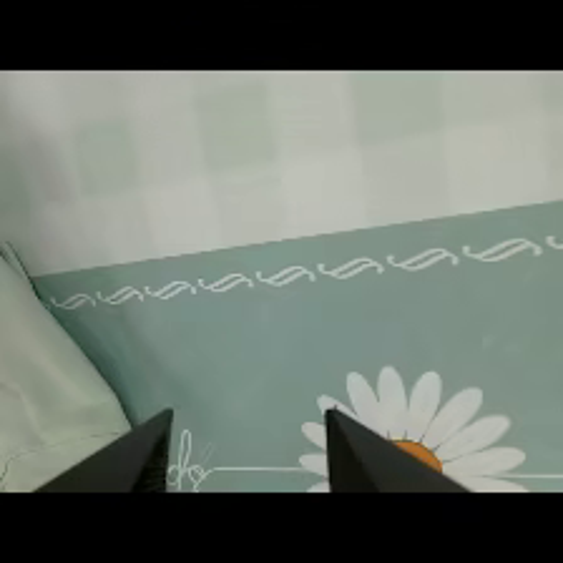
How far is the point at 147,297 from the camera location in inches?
13.55

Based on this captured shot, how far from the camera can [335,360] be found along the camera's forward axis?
12.35 inches

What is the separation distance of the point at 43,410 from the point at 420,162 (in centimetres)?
29.0

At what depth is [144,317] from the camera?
0.349 m

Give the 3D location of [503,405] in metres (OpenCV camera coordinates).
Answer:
(0.131, 0.046, 0.290)

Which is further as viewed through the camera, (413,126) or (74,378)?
(74,378)

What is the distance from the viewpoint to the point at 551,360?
10.89 inches

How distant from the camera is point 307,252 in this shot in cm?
30.2

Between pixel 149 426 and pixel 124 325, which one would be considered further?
pixel 124 325

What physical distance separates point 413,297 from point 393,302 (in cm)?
1.0

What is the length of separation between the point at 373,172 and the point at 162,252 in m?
0.126

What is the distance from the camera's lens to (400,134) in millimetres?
270

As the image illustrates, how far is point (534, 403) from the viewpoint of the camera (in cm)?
28.5

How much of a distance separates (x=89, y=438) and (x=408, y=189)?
0.259 metres

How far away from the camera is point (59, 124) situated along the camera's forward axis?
1.078 ft

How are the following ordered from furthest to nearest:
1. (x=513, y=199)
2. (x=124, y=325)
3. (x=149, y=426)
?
(x=124, y=325)
(x=513, y=199)
(x=149, y=426)

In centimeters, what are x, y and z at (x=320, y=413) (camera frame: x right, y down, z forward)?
(4.3, 5.6, 32.5)

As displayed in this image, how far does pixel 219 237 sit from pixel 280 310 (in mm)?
52

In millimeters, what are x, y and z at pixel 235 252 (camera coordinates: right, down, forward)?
(-5, -34, 317)

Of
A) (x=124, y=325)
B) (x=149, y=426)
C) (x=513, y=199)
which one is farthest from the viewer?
(x=124, y=325)

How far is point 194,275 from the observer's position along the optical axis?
329mm

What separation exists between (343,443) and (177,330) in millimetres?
188

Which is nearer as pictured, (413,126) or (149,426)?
(149,426)
